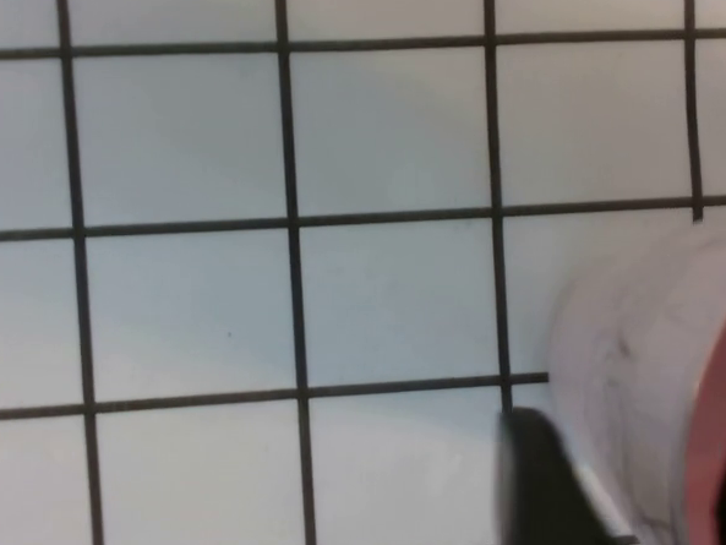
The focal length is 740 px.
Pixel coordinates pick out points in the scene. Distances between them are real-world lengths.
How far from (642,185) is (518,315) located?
4.9 cm

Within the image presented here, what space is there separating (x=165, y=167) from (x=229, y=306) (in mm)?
40

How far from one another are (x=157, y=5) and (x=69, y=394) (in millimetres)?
103

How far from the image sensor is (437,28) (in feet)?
0.658

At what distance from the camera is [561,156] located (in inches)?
7.94

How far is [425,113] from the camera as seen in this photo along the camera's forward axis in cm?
19.9

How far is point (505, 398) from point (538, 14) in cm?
10.4

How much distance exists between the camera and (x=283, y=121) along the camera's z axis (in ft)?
0.645

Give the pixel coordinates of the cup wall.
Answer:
(624,365)

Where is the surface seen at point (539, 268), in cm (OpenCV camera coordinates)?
(4.7, -0.1, 20.1)

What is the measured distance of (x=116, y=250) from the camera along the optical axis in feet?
0.633

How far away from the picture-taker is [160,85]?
0.194 metres

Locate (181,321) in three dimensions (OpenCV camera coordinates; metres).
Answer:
(-0.047, 0.013, 0.194)

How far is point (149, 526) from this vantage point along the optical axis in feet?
0.632

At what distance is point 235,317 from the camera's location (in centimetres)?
19.5
